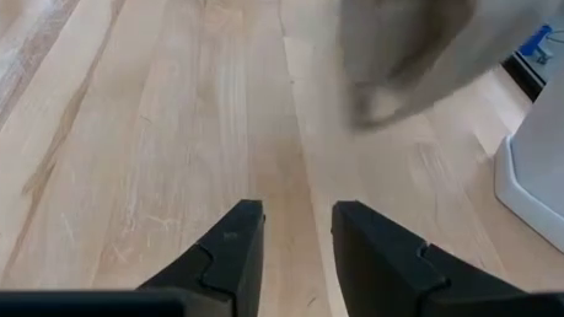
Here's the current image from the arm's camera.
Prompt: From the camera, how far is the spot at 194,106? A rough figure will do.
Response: 0.34 m

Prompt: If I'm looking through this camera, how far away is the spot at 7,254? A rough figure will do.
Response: 0.22 m

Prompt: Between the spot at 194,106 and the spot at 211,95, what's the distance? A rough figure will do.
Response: 0.02 m

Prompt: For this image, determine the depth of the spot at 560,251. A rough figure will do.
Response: 0.32 m

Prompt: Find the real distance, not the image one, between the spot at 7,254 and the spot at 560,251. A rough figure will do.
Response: 0.38 m

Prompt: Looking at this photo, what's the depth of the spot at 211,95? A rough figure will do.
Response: 0.36 m

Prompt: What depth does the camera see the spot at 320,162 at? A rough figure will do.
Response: 0.33 m

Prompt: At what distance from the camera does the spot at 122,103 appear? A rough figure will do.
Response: 0.32 m

